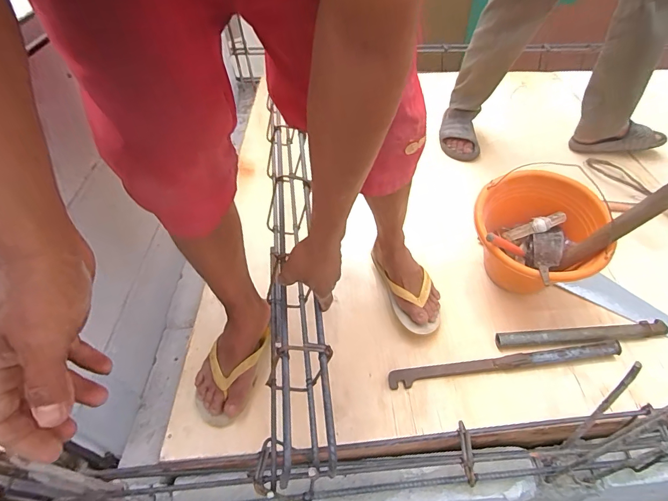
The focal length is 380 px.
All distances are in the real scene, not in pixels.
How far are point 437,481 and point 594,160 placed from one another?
99.2 cm

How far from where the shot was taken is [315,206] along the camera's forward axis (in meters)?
0.41

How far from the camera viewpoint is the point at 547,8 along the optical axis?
2.673ft

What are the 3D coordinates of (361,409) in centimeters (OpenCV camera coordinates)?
(5.2, 27.6, 66.1)

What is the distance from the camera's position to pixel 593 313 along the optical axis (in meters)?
0.74

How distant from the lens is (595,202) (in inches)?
26.80

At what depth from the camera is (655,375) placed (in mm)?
654

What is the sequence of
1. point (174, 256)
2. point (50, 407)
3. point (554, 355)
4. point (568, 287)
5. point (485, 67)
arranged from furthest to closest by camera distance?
1. point (485, 67)
2. point (174, 256)
3. point (568, 287)
4. point (554, 355)
5. point (50, 407)

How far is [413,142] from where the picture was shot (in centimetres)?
45.4

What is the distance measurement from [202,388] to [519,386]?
0.57m

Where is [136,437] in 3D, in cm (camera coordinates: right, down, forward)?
(-33.5, 32.3, 70.4)

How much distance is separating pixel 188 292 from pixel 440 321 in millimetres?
573

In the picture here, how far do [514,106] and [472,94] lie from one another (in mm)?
458

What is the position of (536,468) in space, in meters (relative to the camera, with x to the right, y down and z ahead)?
(0.345, 0.371, 0.611)

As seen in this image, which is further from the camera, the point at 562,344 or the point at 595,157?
the point at 595,157

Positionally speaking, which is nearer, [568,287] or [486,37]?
[568,287]

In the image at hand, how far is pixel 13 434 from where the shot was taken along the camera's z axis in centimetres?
26.6

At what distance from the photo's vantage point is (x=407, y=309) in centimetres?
73.2

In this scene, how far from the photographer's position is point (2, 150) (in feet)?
0.85

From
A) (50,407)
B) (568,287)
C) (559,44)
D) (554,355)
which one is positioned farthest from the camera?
(559,44)

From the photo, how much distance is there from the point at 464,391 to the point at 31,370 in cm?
61.1

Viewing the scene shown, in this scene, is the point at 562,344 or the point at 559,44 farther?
the point at 559,44

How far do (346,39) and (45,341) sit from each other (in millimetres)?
264
